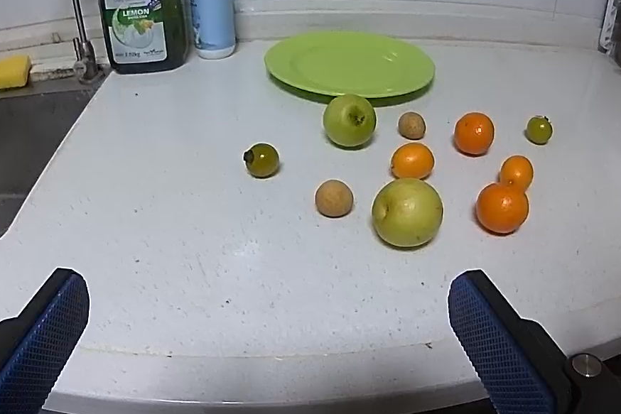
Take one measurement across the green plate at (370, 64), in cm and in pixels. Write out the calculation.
Actual size: about 22.1 cm
Edges: (265, 57), (434, 71)
Size in pixels = sqrt((434 - 265)^2 + (71 - 57)^2) = 170 px
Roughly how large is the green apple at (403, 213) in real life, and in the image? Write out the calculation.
Actual size: about 5.0 cm
Edges: (371, 213), (443, 213)
Size in pixels = 443 - 371 = 72 px
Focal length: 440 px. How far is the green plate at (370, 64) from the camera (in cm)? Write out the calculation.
Depth = focal length * actual size / size in pixels = 440 * 22.1 / 170 = 57.2 cm
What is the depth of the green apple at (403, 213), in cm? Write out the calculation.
Depth = focal length * actual size / size in pixels = 440 * 5.0 / 72 = 30.6 cm
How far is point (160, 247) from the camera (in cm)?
31.1
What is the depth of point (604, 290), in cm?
24.1
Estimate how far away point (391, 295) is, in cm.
26.6
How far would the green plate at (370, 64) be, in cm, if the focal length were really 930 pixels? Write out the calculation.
Depth = focal length * actual size / size in pixels = 930 * 22.1 / 170 = 120.9 cm
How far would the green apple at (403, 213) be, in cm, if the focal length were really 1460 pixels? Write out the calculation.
Depth = focal length * actual size / size in pixels = 1460 * 5.0 / 72 = 101.4 cm
